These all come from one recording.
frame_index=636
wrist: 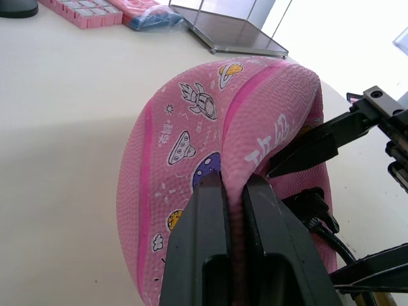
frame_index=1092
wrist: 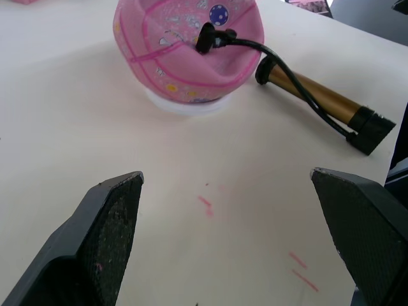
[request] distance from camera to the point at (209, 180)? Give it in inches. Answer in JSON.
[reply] {"estimate_in": 9.4}
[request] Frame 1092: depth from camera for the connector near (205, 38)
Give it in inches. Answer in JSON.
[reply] {"estimate_in": 10.1}
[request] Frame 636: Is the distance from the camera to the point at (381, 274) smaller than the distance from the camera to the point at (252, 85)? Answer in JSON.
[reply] {"estimate": false}
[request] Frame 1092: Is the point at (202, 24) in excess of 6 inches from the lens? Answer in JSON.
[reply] {"estimate": true}
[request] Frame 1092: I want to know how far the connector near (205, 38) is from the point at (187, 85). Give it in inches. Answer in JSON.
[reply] {"estimate_in": 2.6}
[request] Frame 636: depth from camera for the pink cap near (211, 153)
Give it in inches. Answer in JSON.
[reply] {"estimate_in": 4.4}
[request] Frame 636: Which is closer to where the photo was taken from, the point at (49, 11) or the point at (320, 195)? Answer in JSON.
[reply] {"estimate": "point at (320, 195)"}
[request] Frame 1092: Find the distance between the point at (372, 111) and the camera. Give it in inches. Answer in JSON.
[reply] {"estimate_in": 11.4}
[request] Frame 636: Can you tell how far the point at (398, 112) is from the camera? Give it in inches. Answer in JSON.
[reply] {"estimate_in": 5.9}
